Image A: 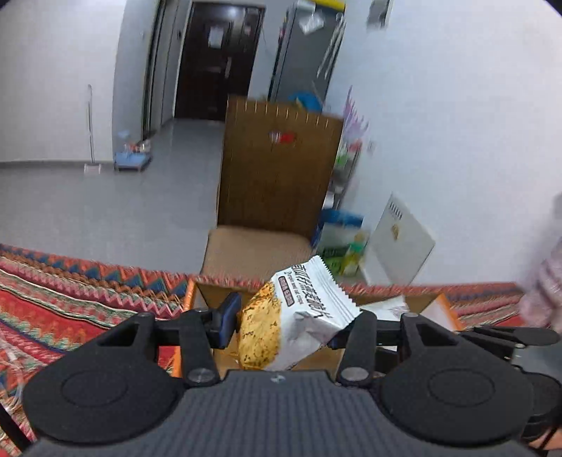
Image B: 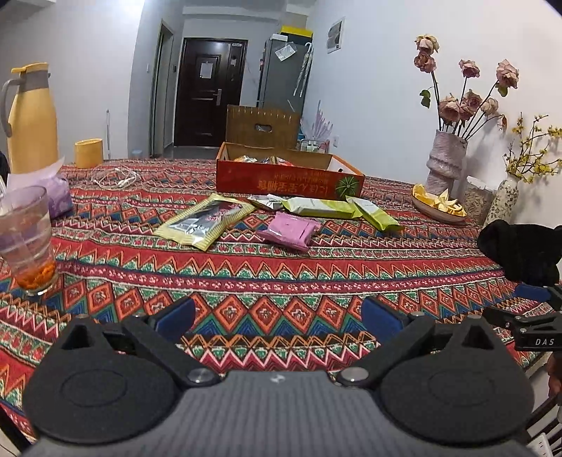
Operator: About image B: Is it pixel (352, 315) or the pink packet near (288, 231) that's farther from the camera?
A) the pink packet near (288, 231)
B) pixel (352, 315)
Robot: A
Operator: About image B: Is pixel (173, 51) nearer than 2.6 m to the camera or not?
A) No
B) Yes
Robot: A
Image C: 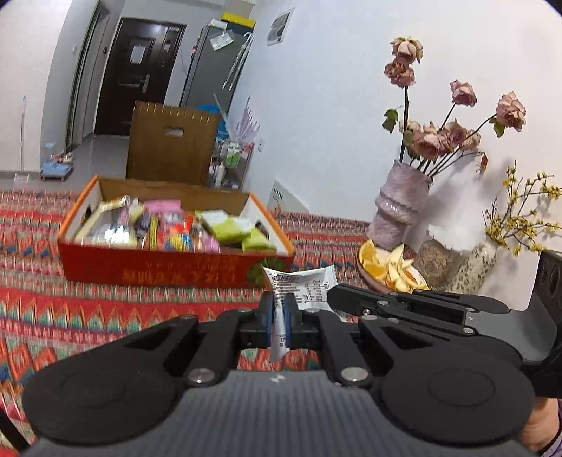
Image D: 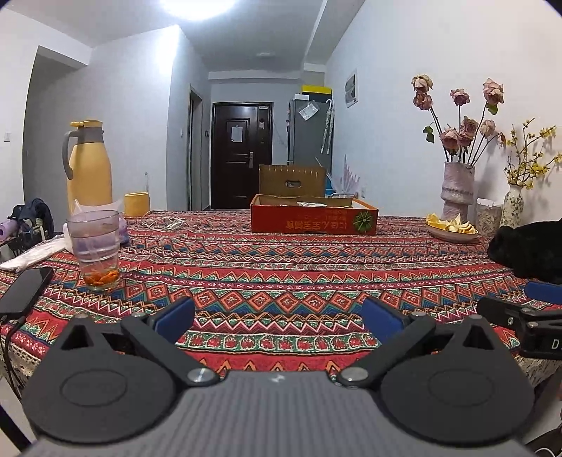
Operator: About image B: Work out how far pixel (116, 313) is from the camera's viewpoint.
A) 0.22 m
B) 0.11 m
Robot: A
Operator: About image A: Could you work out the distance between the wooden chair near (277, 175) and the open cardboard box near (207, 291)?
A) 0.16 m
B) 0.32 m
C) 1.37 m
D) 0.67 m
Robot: D
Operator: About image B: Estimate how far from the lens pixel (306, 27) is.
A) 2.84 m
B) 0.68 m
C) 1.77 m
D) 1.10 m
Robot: A
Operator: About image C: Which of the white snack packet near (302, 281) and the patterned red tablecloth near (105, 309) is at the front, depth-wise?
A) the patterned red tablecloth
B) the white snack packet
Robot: B
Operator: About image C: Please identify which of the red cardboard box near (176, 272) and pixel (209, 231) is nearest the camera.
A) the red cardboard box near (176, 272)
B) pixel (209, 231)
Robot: A
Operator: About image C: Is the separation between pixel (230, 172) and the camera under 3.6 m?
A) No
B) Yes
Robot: B
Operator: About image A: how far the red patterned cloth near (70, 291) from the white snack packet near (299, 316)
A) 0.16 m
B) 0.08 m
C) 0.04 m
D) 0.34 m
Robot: D
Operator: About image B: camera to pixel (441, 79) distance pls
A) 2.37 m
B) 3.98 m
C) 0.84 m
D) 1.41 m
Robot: C
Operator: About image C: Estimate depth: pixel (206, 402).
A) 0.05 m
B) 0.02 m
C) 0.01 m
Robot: A
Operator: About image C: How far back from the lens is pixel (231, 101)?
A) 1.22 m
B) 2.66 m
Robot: B
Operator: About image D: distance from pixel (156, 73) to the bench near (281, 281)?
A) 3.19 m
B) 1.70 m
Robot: A
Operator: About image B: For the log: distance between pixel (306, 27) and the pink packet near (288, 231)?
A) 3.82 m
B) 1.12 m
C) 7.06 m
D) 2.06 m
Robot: A
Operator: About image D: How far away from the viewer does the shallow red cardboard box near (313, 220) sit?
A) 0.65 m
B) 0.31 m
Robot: A
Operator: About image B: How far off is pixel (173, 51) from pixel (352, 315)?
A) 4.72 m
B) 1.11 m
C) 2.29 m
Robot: A
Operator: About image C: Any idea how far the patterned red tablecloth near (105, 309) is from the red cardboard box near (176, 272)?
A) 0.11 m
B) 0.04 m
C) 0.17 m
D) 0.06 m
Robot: A
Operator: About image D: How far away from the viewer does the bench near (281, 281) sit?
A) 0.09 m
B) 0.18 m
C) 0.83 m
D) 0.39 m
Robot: D
